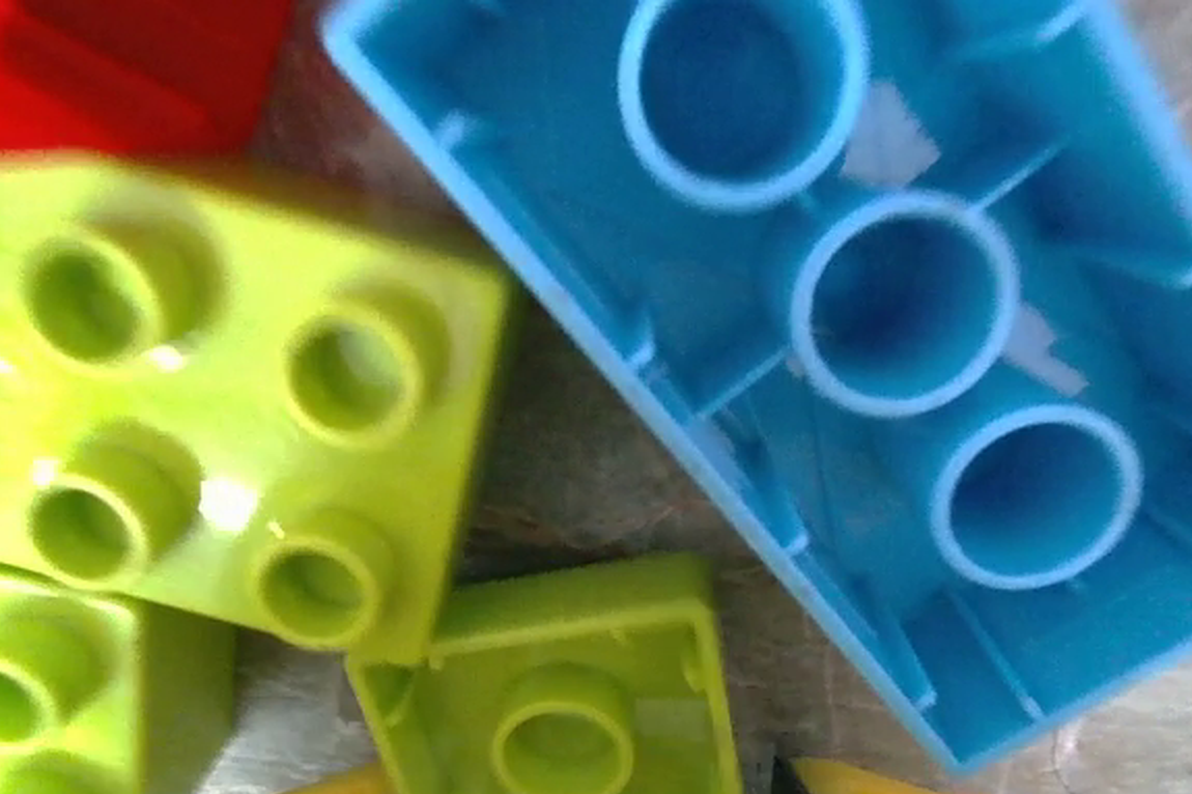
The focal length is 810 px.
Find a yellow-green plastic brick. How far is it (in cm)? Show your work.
Position in the image: (212, 388)
Edge pixels: (138, 596), (240, 173)
Size in pixels = √((240 − 138)² + (596 − 173)²) = 435 px
True size ≈ 3.2 cm
Distance from the camera = focal length × true size / size in pixels = 810 × 3.2 / 435 = 6.0 cm
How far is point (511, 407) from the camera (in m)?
0.07
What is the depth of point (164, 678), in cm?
7.0
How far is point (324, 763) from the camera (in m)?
0.09
